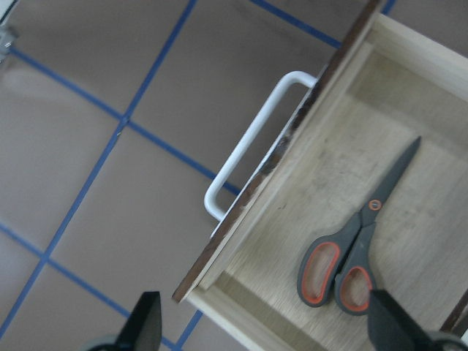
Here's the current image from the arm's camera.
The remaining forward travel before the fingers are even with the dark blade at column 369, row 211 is 0.177 m.
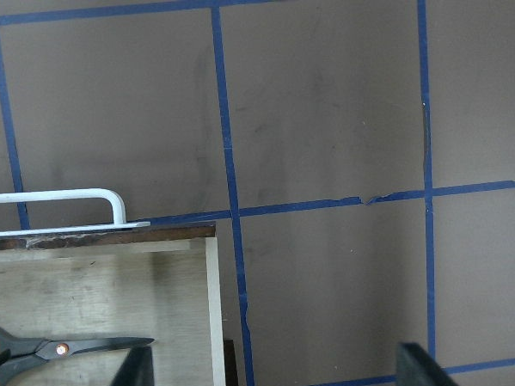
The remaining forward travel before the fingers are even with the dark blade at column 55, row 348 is 0.192 m.
